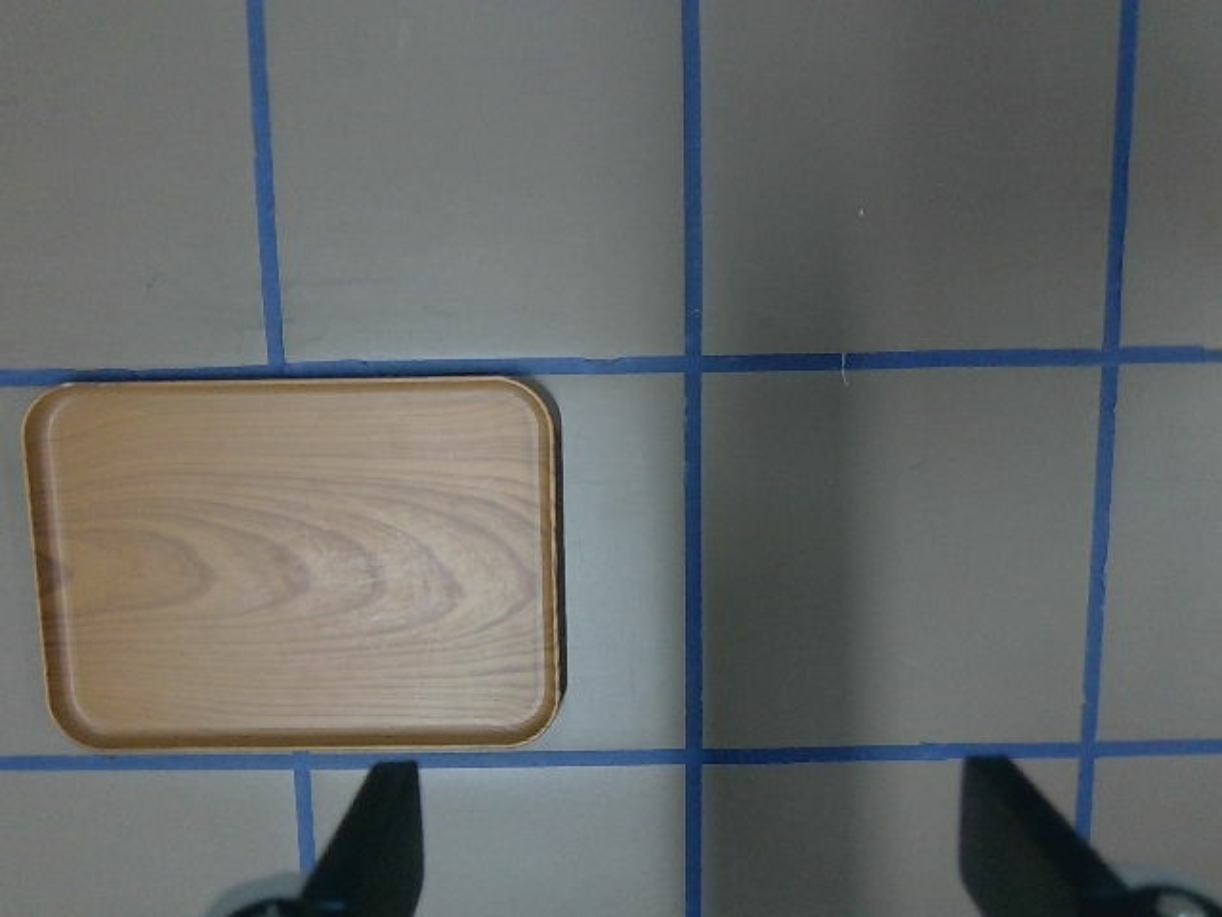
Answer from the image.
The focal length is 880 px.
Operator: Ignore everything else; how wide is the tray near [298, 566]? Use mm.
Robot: The tray near [298, 566] is approximately 316 millimeters in width.
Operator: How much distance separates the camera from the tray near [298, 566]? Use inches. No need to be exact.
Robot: The tray near [298, 566] is at a depth of 21 inches.
